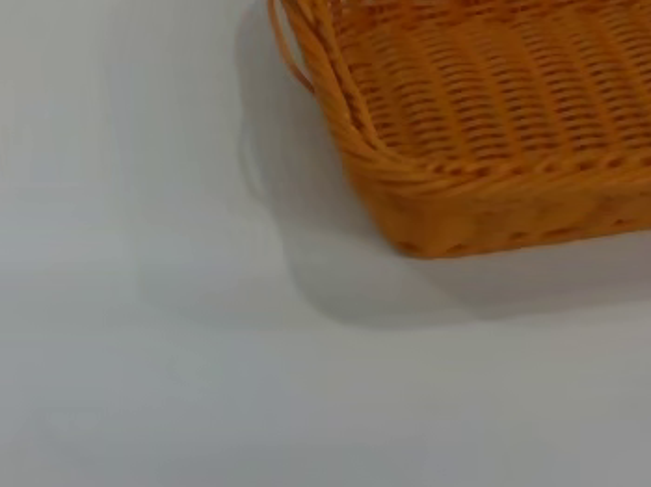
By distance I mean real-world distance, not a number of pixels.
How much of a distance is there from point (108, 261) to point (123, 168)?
0.164 feet

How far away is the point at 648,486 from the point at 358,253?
0.152 meters

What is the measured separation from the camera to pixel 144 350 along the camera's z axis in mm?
460

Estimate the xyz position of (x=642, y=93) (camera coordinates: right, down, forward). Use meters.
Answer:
(0.151, -0.071, 0.543)

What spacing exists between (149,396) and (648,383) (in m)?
0.202

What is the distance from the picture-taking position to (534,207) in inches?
16.91

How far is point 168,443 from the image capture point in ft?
1.434

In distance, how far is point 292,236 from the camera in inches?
19.46

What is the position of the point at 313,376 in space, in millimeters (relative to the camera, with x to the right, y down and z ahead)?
(-5, 54, 457)

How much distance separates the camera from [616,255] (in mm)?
496

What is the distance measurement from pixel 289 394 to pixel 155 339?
6.0cm

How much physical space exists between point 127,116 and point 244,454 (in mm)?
178

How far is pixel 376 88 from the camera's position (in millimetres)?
538

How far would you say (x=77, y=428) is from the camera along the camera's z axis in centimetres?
44.0

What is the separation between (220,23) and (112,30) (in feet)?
0.169

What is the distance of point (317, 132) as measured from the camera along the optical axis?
20.75 inches

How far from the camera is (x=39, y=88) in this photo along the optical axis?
1.757 feet

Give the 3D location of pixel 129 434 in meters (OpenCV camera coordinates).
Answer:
(-0.075, 0.074, 0.439)
